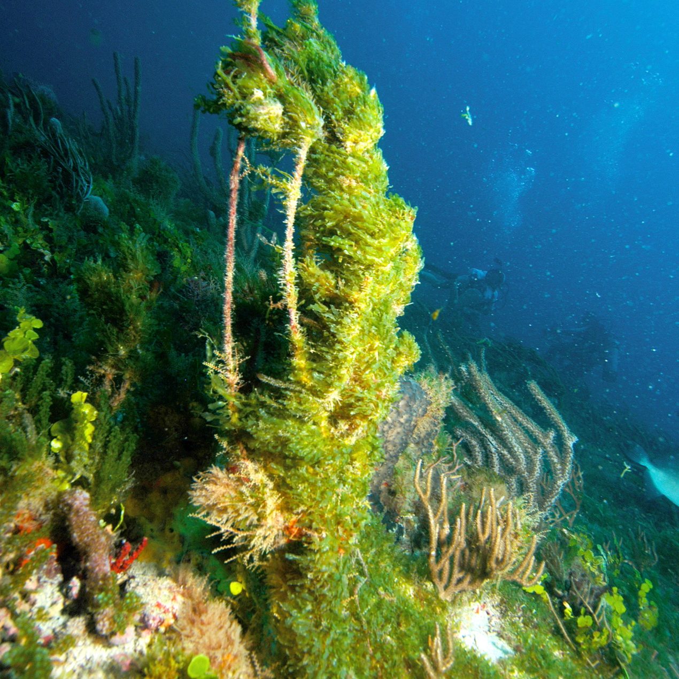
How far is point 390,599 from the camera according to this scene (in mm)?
2830

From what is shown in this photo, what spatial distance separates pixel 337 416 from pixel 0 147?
7.94 m

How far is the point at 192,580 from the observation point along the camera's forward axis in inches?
89.5

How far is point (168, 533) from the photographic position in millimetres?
2602

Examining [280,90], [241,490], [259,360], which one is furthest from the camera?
[259,360]

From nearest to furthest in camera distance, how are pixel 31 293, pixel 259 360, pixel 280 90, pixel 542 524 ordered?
pixel 280 90, pixel 259 360, pixel 31 293, pixel 542 524

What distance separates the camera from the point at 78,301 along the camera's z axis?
3697 mm

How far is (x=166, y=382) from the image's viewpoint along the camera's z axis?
331 cm

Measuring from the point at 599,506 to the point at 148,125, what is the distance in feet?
242

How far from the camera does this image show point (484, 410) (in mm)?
8039

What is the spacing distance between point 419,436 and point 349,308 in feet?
9.78

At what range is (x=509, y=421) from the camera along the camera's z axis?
5.54 meters

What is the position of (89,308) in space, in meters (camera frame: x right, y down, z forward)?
(-2.18, -0.27, 3.01)

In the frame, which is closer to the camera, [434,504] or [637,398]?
[434,504]

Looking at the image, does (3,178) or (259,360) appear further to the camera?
(3,178)

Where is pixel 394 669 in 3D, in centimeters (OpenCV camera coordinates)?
(38, 227, 237)

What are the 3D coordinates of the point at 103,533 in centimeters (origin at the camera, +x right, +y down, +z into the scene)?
(-143, 118, 209)

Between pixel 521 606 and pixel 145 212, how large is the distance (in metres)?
7.89

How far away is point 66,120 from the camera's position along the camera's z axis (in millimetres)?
14227

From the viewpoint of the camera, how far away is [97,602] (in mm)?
1854

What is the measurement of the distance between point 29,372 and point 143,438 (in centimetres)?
100

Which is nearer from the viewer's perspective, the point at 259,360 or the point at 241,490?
the point at 241,490

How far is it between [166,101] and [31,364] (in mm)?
101841
